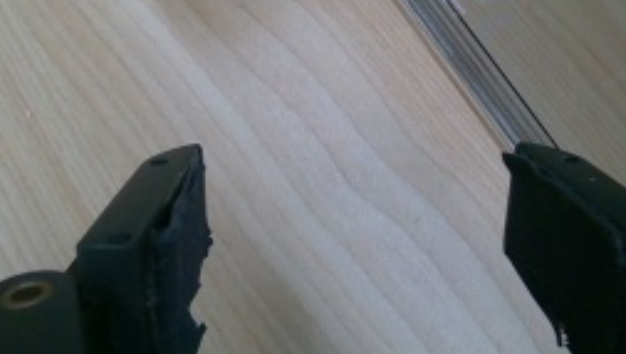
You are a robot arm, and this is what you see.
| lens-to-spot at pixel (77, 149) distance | 15.3 centimeters |
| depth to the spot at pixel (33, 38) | 15.8 centimeters |
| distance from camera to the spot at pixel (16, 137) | 14.9 centimeters |
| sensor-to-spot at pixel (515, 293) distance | 17.4 centimeters |
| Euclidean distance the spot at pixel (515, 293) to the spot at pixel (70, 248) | 13.4 centimeters |
